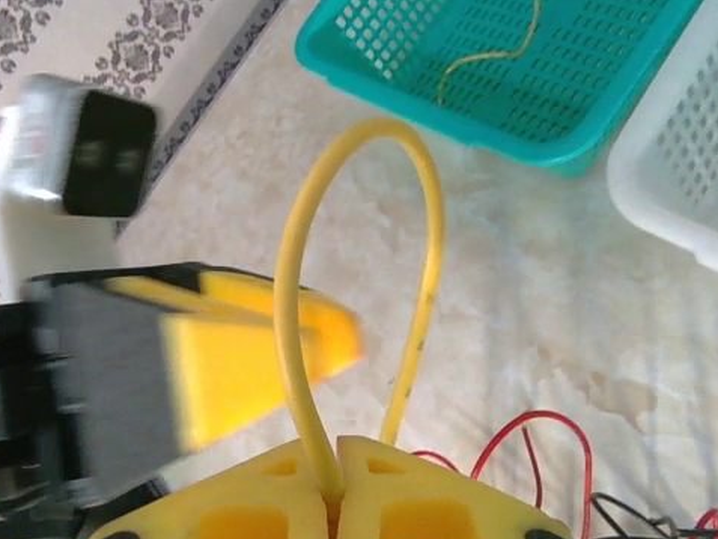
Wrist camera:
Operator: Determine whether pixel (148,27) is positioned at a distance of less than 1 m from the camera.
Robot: Yes.
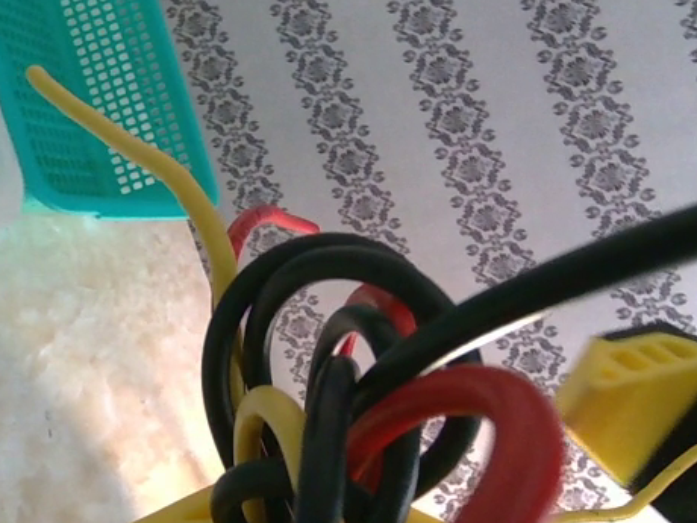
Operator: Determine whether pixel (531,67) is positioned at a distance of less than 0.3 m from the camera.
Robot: No.
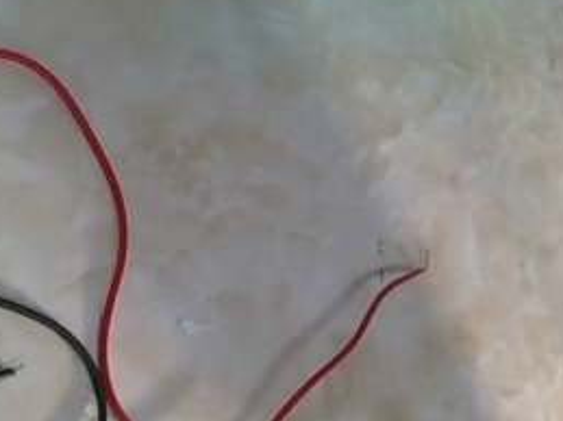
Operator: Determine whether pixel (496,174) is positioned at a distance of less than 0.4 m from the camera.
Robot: No.
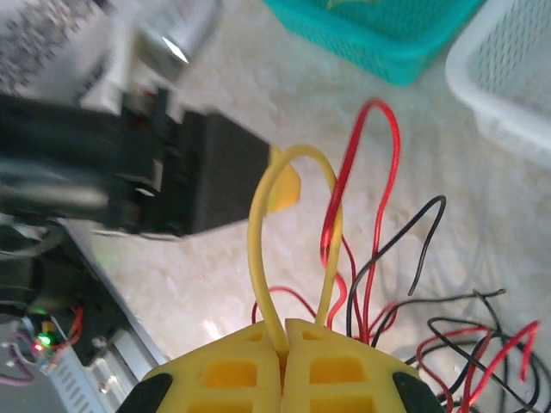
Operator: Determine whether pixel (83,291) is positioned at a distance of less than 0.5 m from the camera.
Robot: Yes.
